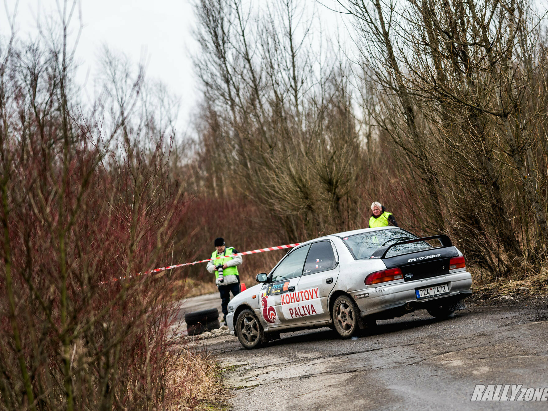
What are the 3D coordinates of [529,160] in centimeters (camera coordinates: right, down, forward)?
(461, -81, 2278)

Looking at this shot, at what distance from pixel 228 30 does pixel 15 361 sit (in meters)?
47.1

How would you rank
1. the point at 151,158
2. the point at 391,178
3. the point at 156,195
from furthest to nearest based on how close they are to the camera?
the point at 391,178 > the point at 156,195 > the point at 151,158

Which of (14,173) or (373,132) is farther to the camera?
(373,132)

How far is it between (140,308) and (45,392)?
6.77ft

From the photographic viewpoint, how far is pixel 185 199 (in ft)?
56.0

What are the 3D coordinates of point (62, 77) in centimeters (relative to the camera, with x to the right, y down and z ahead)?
(-143, -87, 852)

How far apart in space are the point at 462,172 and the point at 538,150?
407 cm

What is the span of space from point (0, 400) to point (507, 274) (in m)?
16.4

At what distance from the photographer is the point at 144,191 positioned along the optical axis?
13.1m

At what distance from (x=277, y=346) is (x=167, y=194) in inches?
209

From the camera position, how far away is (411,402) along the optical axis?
10.6 metres

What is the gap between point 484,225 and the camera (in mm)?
24590

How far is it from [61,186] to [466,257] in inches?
711

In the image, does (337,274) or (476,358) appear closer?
(476,358)

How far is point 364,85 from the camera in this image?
3254 cm

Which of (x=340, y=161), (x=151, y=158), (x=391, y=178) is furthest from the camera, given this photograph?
(x=340, y=161)

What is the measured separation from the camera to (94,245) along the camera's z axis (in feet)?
34.2

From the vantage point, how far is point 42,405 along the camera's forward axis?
385 inches

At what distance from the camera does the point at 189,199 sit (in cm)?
1404

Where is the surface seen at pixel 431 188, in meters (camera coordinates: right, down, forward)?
(3.33, -0.35, 26.78)

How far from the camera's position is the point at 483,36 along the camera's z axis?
73.2ft

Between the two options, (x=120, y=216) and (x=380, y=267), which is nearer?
(x=120, y=216)
